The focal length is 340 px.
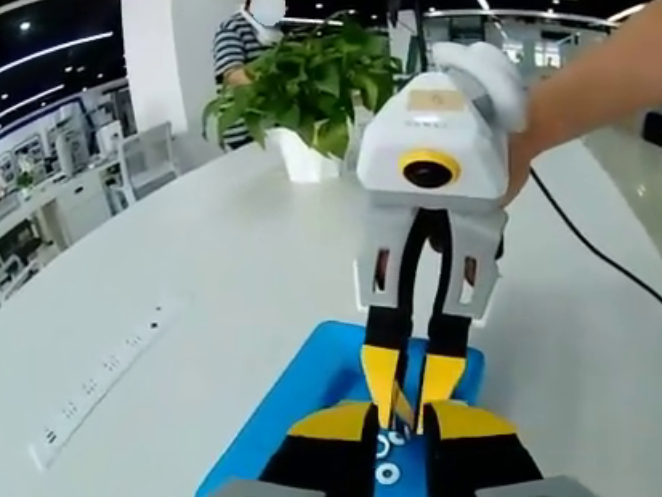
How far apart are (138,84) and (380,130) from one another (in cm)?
371.9

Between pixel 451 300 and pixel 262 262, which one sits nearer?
pixel 451 300

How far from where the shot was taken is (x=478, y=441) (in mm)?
70

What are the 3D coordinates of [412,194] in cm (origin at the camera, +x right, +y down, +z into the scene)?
(4.2, -2.8, 17.0)

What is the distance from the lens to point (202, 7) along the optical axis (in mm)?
2472

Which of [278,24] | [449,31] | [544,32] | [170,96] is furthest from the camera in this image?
[449,31]

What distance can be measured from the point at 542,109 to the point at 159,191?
100.0 centimetres

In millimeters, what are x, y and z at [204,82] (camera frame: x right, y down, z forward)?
(-1245, -1508, 2741)

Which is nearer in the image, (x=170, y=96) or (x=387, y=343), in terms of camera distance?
(x=387, y=343)

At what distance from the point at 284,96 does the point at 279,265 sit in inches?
12.52

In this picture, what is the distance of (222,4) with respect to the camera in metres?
2.624

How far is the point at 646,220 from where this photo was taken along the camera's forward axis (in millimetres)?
1677

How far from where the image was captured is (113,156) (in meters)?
2.233

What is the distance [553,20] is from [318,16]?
3994 millimetres

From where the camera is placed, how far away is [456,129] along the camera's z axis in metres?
0.126

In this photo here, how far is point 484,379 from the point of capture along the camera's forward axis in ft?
0.748

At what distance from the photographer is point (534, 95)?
19.7 centimetres

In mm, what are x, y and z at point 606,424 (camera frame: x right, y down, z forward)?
(188, 129, 156)

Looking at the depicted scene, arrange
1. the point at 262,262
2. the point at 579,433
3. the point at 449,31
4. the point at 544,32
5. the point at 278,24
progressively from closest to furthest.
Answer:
the point at 579,433, the point at 262,262, the point at 278,24, the point at 544,32, the point at 449,31

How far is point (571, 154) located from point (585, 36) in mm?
5736

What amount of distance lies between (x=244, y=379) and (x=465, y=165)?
0.817 feet

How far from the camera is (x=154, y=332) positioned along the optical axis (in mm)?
354

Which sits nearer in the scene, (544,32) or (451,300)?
(451,300)
